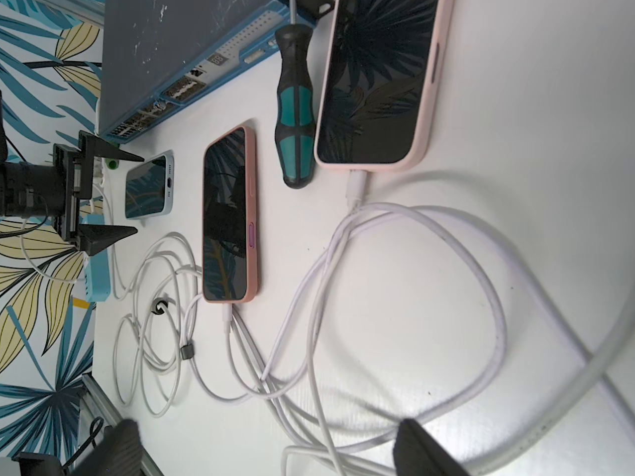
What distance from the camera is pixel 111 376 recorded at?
0.528 m

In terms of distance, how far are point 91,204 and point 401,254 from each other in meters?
0.653

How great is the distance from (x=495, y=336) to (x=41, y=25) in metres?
0.875

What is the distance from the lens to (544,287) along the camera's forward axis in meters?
0.162

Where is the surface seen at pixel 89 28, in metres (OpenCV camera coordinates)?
(-0.492, -0.421, 0.659)

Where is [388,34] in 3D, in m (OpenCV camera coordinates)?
(0.039, -0.111, 0.207)

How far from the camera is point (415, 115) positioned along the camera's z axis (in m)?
0.193

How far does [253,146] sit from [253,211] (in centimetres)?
5.5

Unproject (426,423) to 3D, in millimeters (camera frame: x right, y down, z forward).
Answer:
(56, 93, 189)

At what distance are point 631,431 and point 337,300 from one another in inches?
5.44

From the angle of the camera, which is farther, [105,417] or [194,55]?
[105,417]

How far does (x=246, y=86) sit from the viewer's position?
0.317 m

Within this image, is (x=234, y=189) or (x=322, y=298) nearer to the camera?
(x=322, y=298)

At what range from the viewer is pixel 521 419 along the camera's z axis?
0.164 m

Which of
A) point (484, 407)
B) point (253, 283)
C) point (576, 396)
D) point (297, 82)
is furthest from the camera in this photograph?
point (253, 283)

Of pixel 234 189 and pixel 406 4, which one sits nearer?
pixel 406 4

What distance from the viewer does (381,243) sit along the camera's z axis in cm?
21.4

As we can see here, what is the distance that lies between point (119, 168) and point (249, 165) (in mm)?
408

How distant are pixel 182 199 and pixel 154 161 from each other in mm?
95

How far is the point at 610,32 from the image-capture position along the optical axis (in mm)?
155

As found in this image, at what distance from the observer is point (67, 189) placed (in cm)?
30.9

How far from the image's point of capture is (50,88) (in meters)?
0.606

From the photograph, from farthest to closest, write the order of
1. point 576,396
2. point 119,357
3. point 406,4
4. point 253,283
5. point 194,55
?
1. point 119,357
2. point 194,55
3. point 253,283
4. point 406,4
5. point 576,396
